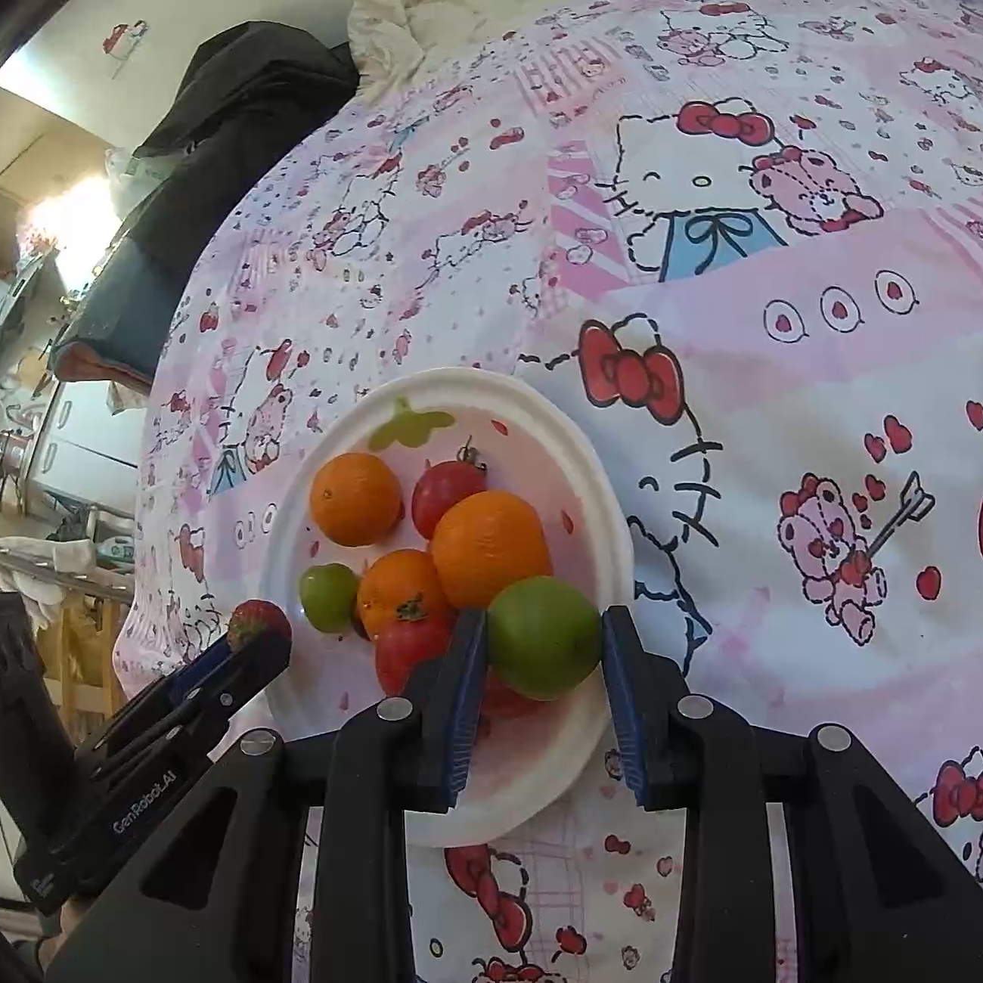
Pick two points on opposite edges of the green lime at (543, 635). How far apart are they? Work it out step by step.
Physical span: about 3.4 cm
Opposite edges: (541, 575), (546, 701)
Span in the image = sqrt((546 - 541)^2 + (701 - 575)^2) = 126 px
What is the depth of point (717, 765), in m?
0.064
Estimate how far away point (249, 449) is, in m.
0.258
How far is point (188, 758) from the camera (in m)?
0.102
